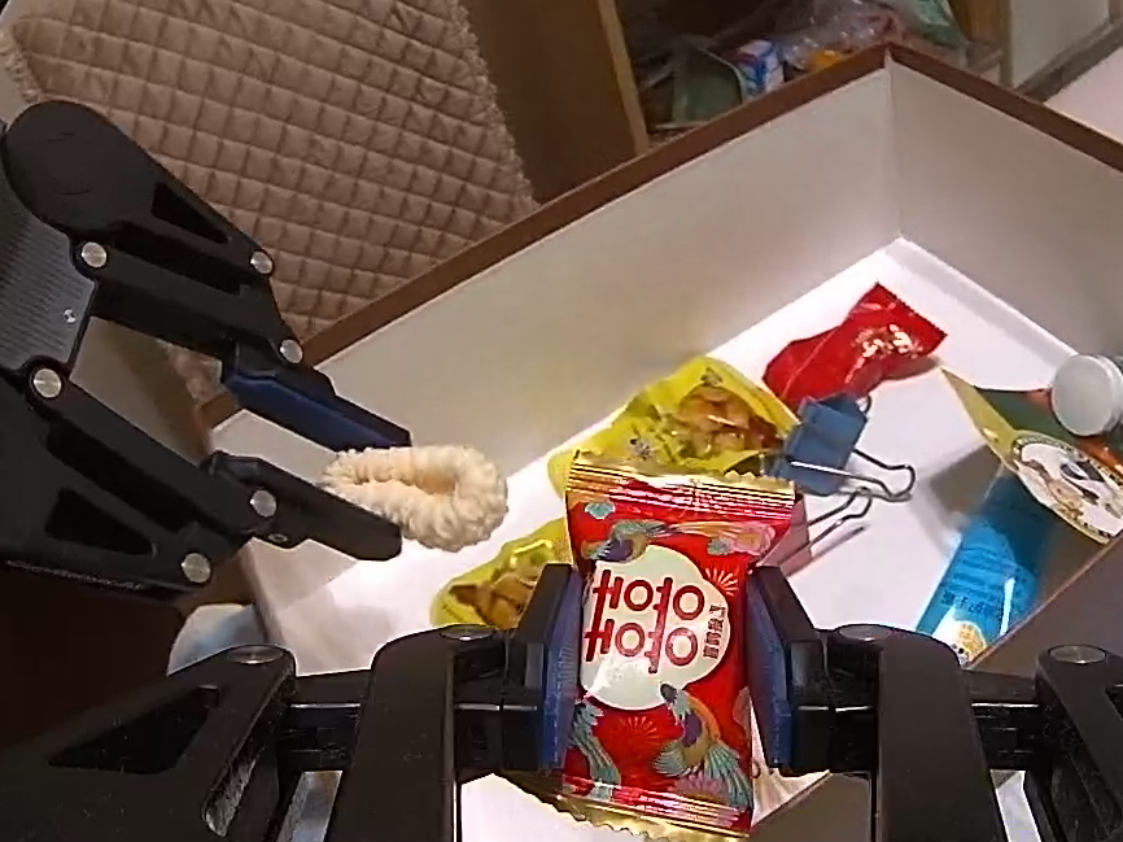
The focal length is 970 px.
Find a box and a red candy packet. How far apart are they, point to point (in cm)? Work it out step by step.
Box: pixel (1044, 241), depth ≈ 39.7 cm
Red candy packet: pixel (886, 335), depth ≈ 41.8 cm
Difference across the image ≈ 7.9 cm
Depth difference = 41.8 − 39.7 = 2.1 cm
Distance = √(difference across the image² + depth difference²) = √(7.9² + 2.1²) = 8.2 cm
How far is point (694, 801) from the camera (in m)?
0.122
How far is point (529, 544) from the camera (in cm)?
38.9
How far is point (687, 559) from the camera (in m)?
0.137
